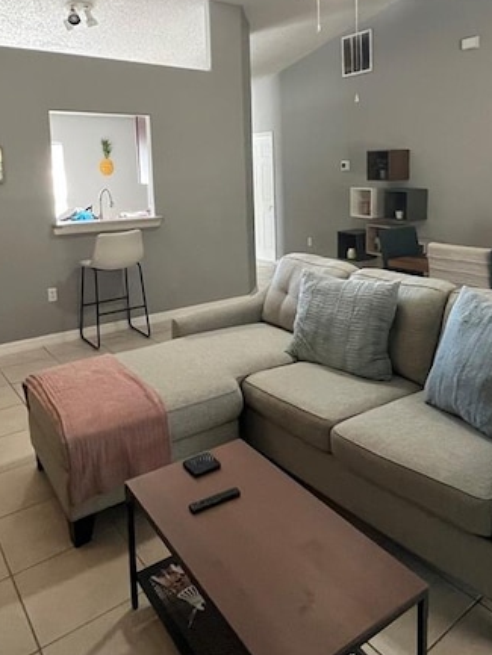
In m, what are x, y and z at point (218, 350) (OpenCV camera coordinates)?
(-0.13, 0.09, 2.81)

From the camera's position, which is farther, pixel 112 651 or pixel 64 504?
pixel 64 504

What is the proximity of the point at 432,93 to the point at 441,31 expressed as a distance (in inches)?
24.5

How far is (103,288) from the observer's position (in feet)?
16.0

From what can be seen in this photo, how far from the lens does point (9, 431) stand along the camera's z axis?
3210 mm

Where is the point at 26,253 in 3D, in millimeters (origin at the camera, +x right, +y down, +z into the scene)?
(-1791, -662, 4463)

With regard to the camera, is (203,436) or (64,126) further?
(64,126)

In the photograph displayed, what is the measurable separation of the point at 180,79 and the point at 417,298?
3521 mm

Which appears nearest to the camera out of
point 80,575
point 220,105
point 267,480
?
point 267,480

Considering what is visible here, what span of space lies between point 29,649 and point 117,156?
6978 mm

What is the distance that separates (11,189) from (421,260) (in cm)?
343

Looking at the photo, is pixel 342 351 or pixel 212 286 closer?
pixel 342 351

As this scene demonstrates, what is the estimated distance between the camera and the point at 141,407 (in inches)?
90.2

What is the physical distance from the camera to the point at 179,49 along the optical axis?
5.27 meters

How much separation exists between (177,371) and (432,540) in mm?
1310

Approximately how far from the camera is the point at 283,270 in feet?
10.5

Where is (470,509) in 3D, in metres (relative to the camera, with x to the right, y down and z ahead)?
(0.68, 0.52, 1.62)

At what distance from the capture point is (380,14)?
5.31 m

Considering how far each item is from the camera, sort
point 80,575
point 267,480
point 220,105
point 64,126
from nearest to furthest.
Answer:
point 267,480, point 80,575, point 220,105, point 64,126

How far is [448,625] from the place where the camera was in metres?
1.79

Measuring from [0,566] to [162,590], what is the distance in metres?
0.69

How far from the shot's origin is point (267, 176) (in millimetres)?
7770

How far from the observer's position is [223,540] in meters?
1.55
